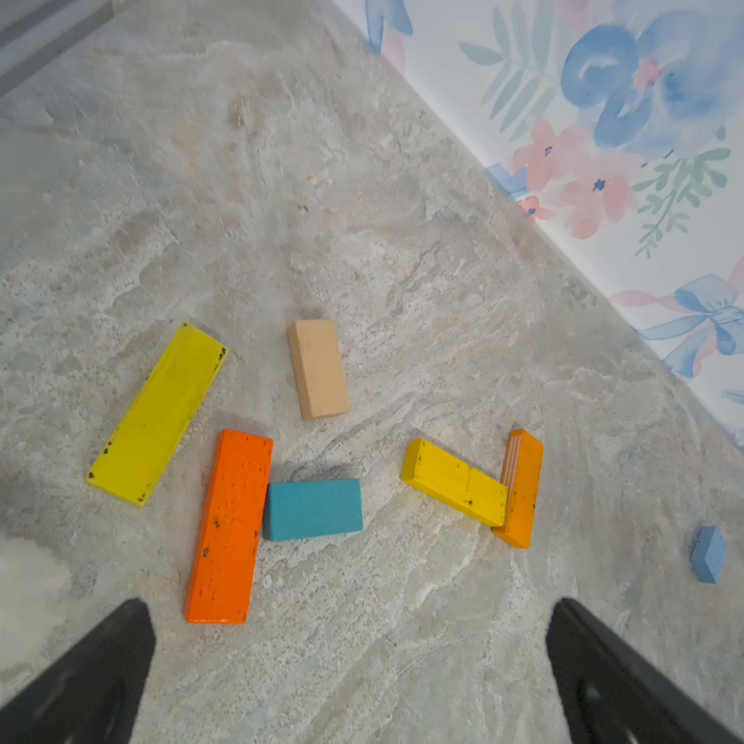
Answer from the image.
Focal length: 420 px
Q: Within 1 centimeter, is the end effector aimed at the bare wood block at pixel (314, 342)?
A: No
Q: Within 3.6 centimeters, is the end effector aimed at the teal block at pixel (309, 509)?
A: No
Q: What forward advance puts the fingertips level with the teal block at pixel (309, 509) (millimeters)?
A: 119 millimeters or so.
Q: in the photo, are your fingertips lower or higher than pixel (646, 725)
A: The fingertips are higher in the photo.
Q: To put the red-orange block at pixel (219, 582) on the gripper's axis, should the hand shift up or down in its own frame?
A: To aim directly at the red-orange block at pixel (219, 582), the end effector must shift, in its own frame, down.
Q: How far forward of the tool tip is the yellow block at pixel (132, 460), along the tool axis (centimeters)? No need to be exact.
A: That'd be 10 centimeters.
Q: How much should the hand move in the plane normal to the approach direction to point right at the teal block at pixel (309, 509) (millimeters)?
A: The sideways and vertical offset from the gripper's axis to the teal block at pixel (309, 509) is 25 millimeters to the left and 84 millimeters down.
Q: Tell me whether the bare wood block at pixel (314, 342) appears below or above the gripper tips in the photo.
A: The bare wood block at pixel (314, 342) appears above the gripper tips in the photo.
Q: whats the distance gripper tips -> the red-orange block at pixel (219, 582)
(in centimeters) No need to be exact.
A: About 14 centimeters from the red-orange block at pixel (219, 582).
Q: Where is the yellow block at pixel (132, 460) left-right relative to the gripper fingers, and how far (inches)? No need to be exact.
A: That's 4 inches to the left.
